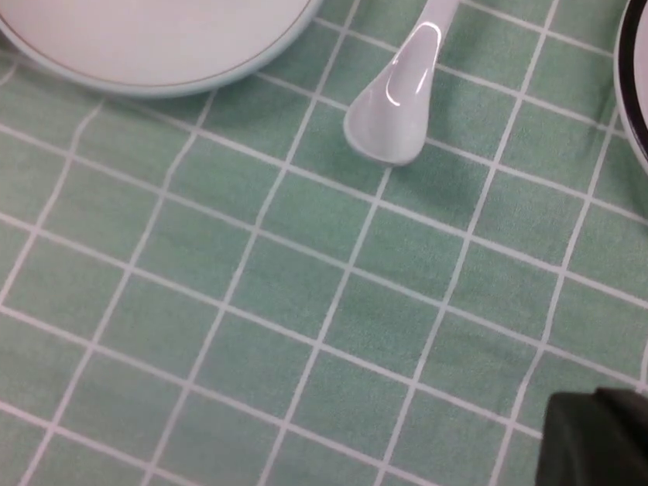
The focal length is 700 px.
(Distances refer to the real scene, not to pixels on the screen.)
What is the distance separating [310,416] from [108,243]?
12.6 cm

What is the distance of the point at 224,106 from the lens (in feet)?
1.157

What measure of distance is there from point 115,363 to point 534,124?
0.769 ft

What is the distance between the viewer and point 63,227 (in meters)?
0.336

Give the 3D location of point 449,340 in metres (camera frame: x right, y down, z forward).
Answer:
(0.059, 0.046, 0.328)

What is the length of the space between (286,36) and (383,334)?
150 millimetres

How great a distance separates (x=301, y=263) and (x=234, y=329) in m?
0.044

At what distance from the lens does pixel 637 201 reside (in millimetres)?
347

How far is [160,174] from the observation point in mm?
343

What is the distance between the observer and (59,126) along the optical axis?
347mm

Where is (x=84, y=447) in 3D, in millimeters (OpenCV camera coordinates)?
(-107, 91, 313)

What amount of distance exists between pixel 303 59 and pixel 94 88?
0.336 ft

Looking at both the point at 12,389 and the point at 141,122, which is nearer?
the point at 12,389

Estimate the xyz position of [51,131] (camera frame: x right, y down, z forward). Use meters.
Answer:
(-0.132, -0.054, 0.347)

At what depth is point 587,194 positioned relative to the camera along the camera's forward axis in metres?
0.347

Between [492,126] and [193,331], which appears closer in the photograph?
[193,331]

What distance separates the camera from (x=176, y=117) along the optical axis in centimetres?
35.0

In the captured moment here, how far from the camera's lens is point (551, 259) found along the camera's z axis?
0.339 meters

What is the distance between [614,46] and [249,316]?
233 mm

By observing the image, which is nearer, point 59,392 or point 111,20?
point 59,392

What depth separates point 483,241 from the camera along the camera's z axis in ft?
1.116
